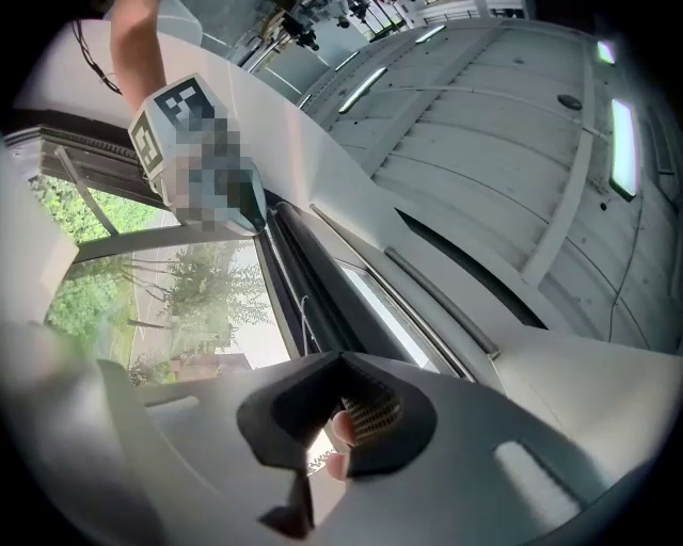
The spot at 313,189 appears at a camera distance of 479 mm.
The spot at 348,143 has a depth from the camera of 2030 mm.
Of the spot at 348,186 and the spot at 301,300, the more distant from the viewpoint is the spot at 348,186.
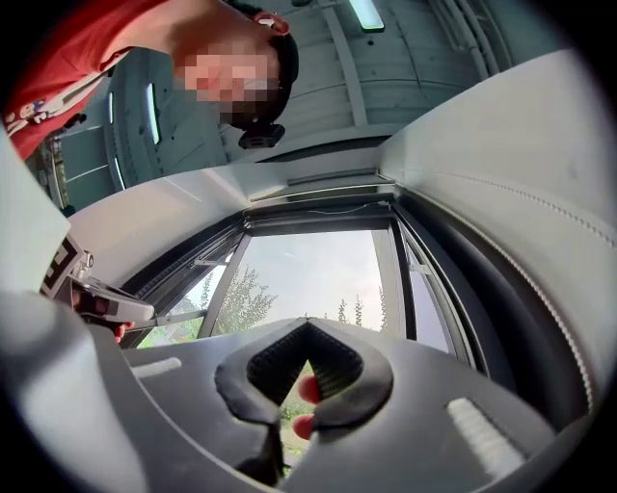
The spot at 318,282 appears at a camera distance of 479 mm.
The spot at 245,296 has a depth from the camera of 521 mm.
Of the spot at 187,147 and the spot at 310,169, the more distant from the viewpoint is the spot at 187,147.
